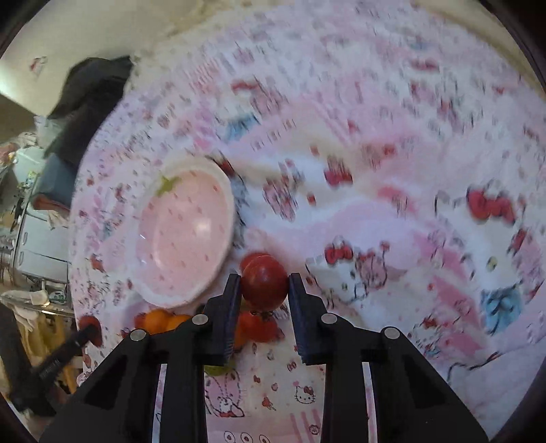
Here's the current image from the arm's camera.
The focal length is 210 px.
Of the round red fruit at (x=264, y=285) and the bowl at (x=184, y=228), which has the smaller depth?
round red fruit
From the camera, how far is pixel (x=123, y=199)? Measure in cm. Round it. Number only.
33
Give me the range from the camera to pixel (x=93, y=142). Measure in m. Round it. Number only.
0.44
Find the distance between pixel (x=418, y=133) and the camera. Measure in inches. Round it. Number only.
6
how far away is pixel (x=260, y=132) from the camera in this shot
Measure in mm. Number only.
237
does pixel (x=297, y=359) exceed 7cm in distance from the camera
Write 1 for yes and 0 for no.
1
